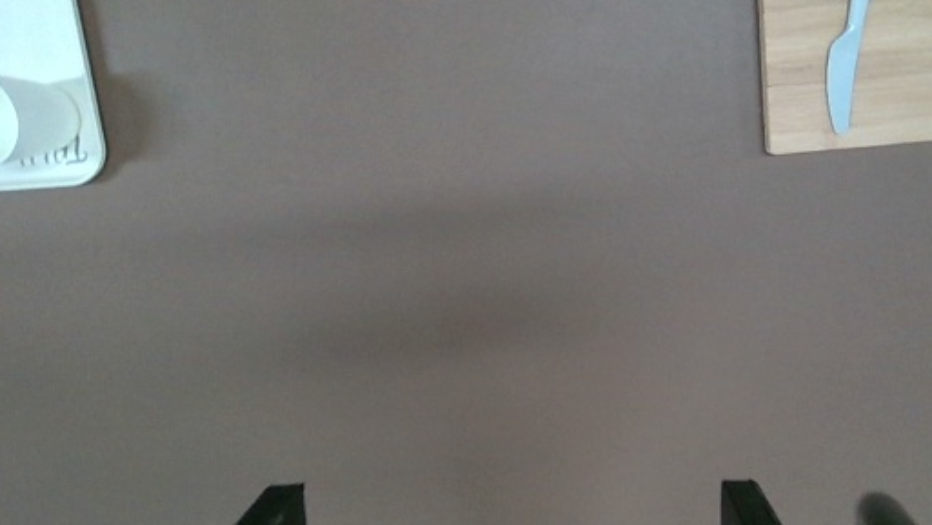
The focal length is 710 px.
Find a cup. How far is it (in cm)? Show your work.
Position in the image: (13, 120)
Edges: (27, 80), (27, 157)
Span in pixels = 157 − 80 = 77 px
Actual span ≈ 6.2 cm
Distance = focal length × actual span / span in pixels = 710 × 6.2 / 77 = 57.2 cm
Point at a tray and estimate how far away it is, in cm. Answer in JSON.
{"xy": [49, 0], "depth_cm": 58.5}
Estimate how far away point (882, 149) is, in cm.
58.2
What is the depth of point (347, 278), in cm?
62.6
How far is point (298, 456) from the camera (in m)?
0.662
